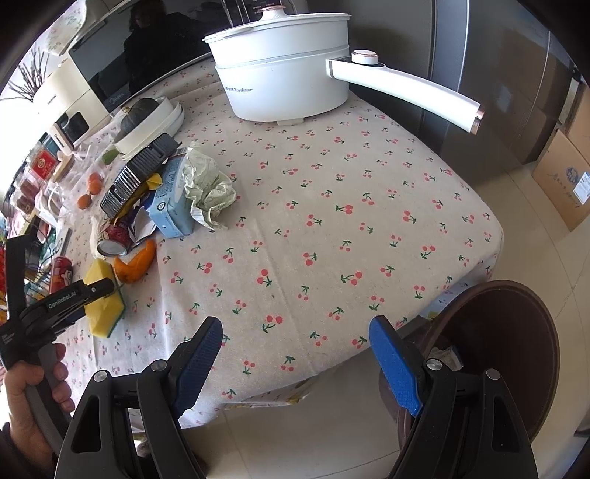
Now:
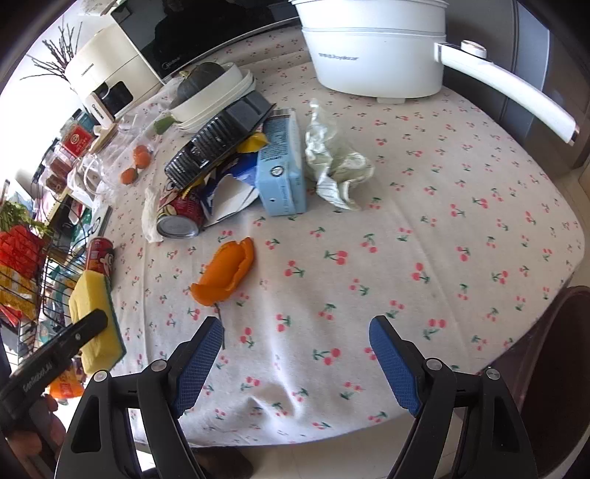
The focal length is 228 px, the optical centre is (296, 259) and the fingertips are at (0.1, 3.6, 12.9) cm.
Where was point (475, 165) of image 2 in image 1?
[352, 173]
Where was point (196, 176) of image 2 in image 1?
[119, 209]
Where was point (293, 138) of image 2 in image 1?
[180, 176]
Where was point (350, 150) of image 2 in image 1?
[225, 179]
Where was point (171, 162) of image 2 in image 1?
[103, 198]
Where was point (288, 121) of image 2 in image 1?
[182, 160]
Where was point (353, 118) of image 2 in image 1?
[248, 145]
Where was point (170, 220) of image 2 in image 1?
[106, 243]
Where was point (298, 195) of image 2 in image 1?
[179, 222]
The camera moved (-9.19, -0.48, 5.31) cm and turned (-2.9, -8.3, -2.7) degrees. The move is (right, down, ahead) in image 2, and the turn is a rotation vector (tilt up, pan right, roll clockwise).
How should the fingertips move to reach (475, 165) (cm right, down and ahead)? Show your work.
Same point in image 1: (352, 173)
Lens distortion: too large to triangulate
Depth by eye ≈ 17.4 cm
Right of the camera ≈ 19.6 cm
Down from the camera ≈ -10.3 cm
Offset = (right, down, depth) - fingertips = (19.6, -10.3, 17.4) - (0.1, 3.6, 12.9) = (19.5, -13.9, 4.5) cm
Would the fingertips close on that exact spot? no
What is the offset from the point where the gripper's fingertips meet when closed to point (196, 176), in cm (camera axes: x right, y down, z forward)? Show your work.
Same point in image 1: (119, 209)
Lens distortion: too large to triangulate
Depth by eye ≈ 19.1 cm
Right of the camera ≈ -9.5 cm
Down from the camera ≈ -7.9 cm
Offset = (right, down, depth) - fingertips = (-9.5, -7.9, 19.1) - (0.1, 3.6, 12.9) = (-9.6, -11.5, 6.2) cm
Would the fingertips close on that exact spot? no
